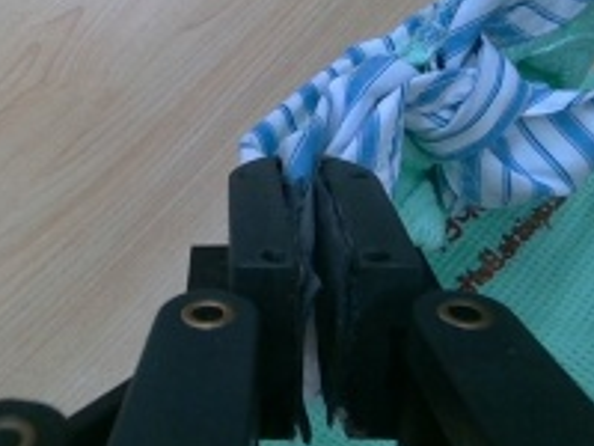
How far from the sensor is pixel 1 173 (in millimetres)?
240

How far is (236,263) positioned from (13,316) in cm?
16.9

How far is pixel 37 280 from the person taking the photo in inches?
8.76

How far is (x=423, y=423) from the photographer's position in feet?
0.25

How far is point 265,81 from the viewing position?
0.25 metres

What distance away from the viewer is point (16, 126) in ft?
0.81

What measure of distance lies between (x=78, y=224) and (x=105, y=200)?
1.3 cm

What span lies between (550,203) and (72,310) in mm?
162

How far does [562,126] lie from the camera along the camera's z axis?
0.14 metres

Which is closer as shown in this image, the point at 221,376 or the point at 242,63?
the point at 221,376

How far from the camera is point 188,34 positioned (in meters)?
0.26

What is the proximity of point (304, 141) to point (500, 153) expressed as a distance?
0.04m

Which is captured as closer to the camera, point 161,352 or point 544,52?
point 161,352

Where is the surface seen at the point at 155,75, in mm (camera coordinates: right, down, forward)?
(-58, -60, 255)

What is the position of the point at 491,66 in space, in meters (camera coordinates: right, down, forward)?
(0.033, -0.027, 0.112)

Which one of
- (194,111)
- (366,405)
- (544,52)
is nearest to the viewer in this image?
(366,405)

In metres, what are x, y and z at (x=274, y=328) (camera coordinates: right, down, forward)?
(-0.003, 0.013, 0.079)

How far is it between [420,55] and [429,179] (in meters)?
0.03

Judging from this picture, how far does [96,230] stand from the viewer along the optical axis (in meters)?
0.23

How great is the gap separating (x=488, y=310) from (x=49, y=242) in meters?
0.19

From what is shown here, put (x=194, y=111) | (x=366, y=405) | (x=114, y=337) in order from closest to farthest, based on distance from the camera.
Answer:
(x=366, y=405)
(x=114, y=337)
(x=194, y=111)

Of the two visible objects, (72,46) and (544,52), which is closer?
(544,52)

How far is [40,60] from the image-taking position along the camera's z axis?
26.1 centimetres
